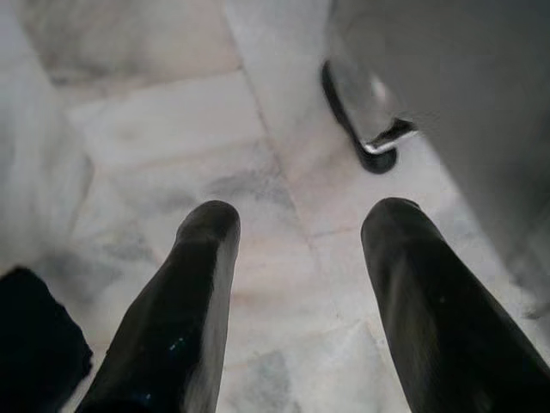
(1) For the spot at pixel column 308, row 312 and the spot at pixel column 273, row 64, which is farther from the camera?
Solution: The spot at pixel column 308, row 312
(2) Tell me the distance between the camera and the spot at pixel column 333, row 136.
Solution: Around 53.5 centimetres
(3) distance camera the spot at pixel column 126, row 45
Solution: Around 51.2 centimetres
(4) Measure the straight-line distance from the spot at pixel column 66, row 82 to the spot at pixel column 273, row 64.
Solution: Around 32.6 centimetres
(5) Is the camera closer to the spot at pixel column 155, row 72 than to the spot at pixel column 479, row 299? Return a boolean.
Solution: False
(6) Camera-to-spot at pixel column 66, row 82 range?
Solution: Around 53.4 centimetres
